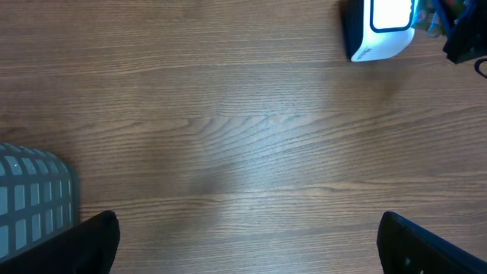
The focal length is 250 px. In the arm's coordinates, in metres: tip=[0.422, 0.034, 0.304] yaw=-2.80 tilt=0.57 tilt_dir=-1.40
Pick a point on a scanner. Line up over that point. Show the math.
Scanner: pixel (380, 27)
Where the gripper would land: (222, 178)
Gap right in the image ≈ 0.235 m
Gap up in the image ≈ 0.235 m
Image right, in the arm's axes = (cos(yaw), sin(yaw)) = (cos(-2.80), sin(-2.80)) = (-0.942, -0.335)
Image up, in the arm's axes = (-sin(yaw), cos(yaw)) = (0.335, -0.942)
Move = gap right · image right + gap up · image up = 0.235 · (-0.942, -0.335) + 0.235 · (0.335, -0.942) = (-0.143, -0.300) m
Target = tip + move = (0.422, 0.034) + (-0.143, -0.300) = (0.279, -0.266) m
Distance to move = √((-0.143)² + (-0.300)²) = 0.332 m
Lined up before moving (within 0.02 m)? 0.332 ≥ 0.02, so no
